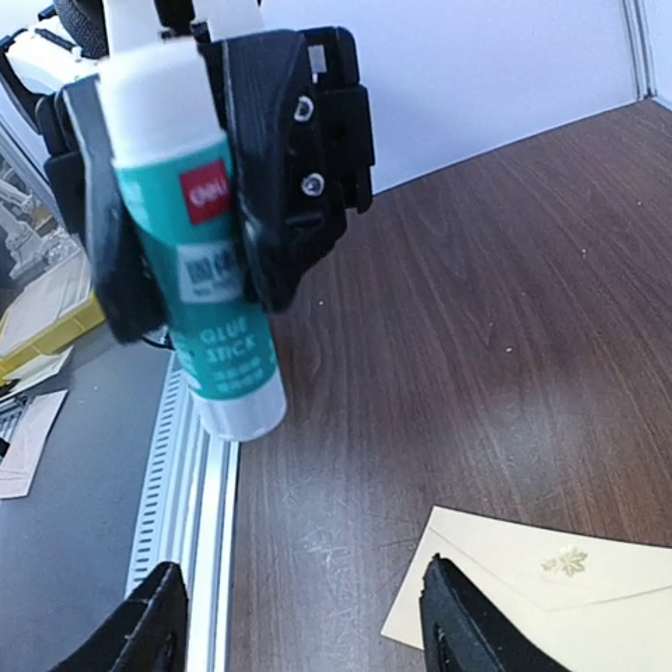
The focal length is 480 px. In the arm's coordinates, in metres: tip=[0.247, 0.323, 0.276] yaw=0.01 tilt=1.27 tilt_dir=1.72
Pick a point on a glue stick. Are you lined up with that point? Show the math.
Glue stick: pixel (172, 164)
Going straight down, the gripper lands at: (468, 670)
Gap right in the picture ~ 0.015 m, after correcting for the viewing angle (in raw pixels, the point is left of the landing spot)
Gap up in the picture ~ 0.035 m
Picture right, in the arm's axes = (cos(yaw), sin(yaw)) = (cos(0.01), sin(0.01)) = (1.000, 0.010)
Picture up, in the arm's axes = (-sin(yaw), cos(yaw)) = (-0.010, 1.000)
Move = gap right * picture right + gap up * picture up = 0.015 * (1.000, 0.010) + 0.035 * (-0.010, 1.000) = (0.015, 0.035) m
New position = tip + move = (0.247, 0.323) + (0.015, 0.035) = (0.262, 0.358) m
Length of the move = sqrt(0.015**2 + 0.035**2) = 0.038 m
Lined up (within 0.02 m)? 0.038 >= 0.02, so no
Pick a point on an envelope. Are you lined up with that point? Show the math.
Envelope: pixel (605, 605)
Going straight down, the gripper lands at: (468, 670)
Gap right in the picture ~ 0.101 m
Gap up in the picture ~ 0.019 m
Picture right, in the arm's axes = (cos(yaw), sin(yaw)) = (cos(0.01), sin(0.01)) = (1.000, 0.010)
Picture up, in the arm's axes = (-sin(yaw), cos(yaw)) = (-0.010, 1.000)
Move = gap right * picture right + gap up * picture up = 0.101 * (1.000, 0.010) + 0.019 * (-0.010, 1.000) = (0.101, 0.020) m
New position = tip + move = (0.247, 0.323) + (0.101, 0.020) = (0.348, 0.343) m
Length of the move = sqrt(0.101**2 + 0.020**2) = 0.103 m
Lined up (within 0.02 m)? 0.103 >= 0.02, so no
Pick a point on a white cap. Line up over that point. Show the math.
White cap: pixel (157, 105)
Going straight down, the gripper lands at: (468, 670)
Gap right in the picture ~ 0.017 m, after correcting for the viewing angle (in raw pixels, the point is left of the landing spot)
Gap up in the picture ~ 0.037 m
Picture right, in the arm's axes = (cos(yaw), sin(yaw)) = (cos(0.01), sin(0.01)) = (1.000, 0.010)
Picture up, in the arm's axes = (-sin(yaw), cos(yaw)) = (-0.010, 1.000)
Move = gap right * picture right + gap up * picture up = 0.017 * (1.000, 0.010) + 0.037 * (-0.010, 1.000) = (0.017, 0.037) m
New position = tip + move = (0.247, 0.323) + (0.017, 0.037) = (0.264, 0.360) m
Length of the move = sqrt(0.017**2 + 0.037**2) = 0.041 m
Lined up before the move (within 0.02 m)? 0.041 >= 0.02, so no
